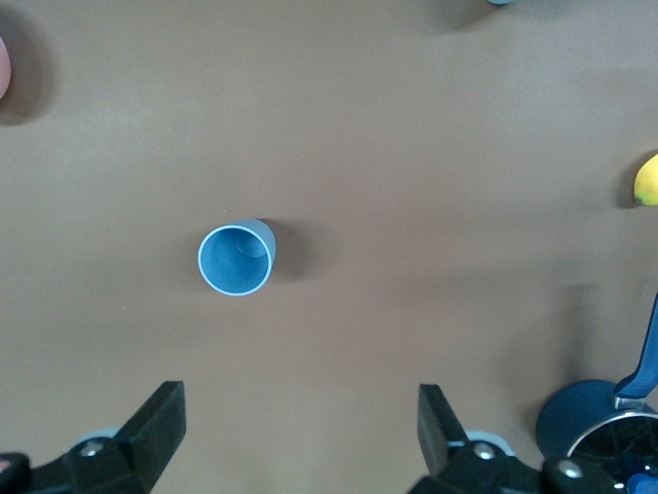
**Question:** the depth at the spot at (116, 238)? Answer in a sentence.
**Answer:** From where the picture was taken, the spot at (116, 238) is about 52.8 centimeters away.

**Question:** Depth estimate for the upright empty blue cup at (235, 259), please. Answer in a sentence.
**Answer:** Measured from the camera, the upright empty blue cup at (235, 259) is 50.9 centimeters away.

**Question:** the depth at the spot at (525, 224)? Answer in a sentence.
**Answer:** Along the camera's viewing axis, the spot at (525, 224) is 51.7 centimeters out.

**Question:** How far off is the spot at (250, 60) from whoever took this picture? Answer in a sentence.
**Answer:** By my estimate, the spot at (250, 60) is 47.0 centimeters from the camera.

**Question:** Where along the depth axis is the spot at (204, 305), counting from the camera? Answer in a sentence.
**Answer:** The image puts the spot at (204, 305) at a depth of 55.1 centimeters.

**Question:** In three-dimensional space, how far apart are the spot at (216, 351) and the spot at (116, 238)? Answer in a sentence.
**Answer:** The spot at (116, 238) lies at a distance from the spot at (216, 351) of about 20.6 centimeters.

